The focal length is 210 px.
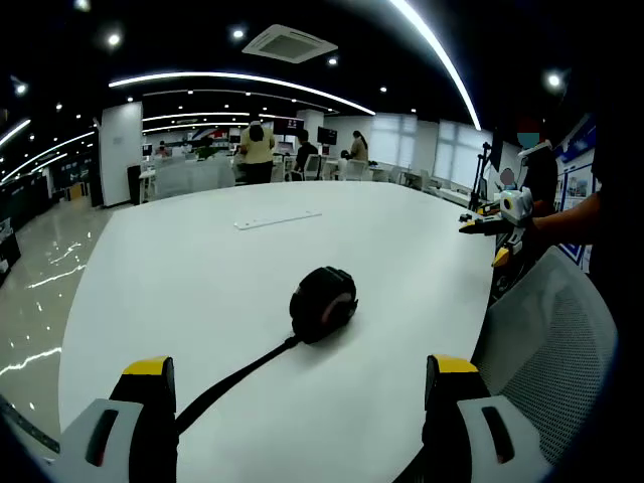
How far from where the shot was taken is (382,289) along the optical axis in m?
0.376

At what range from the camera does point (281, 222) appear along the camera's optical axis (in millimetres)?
630

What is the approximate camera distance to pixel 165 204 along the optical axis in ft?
2.460

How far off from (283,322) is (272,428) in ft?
0.496

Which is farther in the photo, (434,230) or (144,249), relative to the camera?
(434,230)

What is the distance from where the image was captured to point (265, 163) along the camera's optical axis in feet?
10.938

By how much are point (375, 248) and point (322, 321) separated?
0.347 m

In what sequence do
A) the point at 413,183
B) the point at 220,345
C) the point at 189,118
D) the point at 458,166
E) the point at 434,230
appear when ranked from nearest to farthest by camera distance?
the point at 220,345, the point at 434,230, the point at 413,183, the point at 458,166, the point at 189,118

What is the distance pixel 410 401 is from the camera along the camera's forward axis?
7.10 inches

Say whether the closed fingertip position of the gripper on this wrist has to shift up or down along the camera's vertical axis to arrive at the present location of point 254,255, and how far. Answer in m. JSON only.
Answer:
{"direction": "up", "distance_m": 0.058}

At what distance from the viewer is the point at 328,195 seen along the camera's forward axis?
1.027 metres

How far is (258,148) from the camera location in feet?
10.521

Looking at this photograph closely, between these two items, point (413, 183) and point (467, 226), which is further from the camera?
point (413, 183)

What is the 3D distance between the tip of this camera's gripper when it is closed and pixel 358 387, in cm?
13.4

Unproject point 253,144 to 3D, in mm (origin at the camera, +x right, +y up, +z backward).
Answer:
(-991, 1862, -3180)

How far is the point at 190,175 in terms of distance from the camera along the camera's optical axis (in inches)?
40.02

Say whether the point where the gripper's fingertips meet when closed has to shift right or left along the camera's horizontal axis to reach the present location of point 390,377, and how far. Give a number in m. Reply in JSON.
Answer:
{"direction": "right", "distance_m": 0.091}

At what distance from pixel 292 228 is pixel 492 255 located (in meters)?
0.747

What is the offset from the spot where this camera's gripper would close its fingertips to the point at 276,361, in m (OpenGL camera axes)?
(-0.045, -0.067, -0.111)

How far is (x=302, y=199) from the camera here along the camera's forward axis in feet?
2.960

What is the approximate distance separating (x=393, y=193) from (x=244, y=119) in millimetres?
6654

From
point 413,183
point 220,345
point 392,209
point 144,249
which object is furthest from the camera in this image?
point 413,183

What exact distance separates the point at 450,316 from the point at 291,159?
4.232 metres

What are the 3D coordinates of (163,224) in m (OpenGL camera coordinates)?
(-0.467, 0.094, -0.553)

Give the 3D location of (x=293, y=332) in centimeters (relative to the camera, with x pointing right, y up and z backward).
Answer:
(-2.5, -10.4, -27.1)

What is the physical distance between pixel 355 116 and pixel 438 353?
25.579ft

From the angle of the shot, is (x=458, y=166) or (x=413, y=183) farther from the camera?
(x=458, y=166)
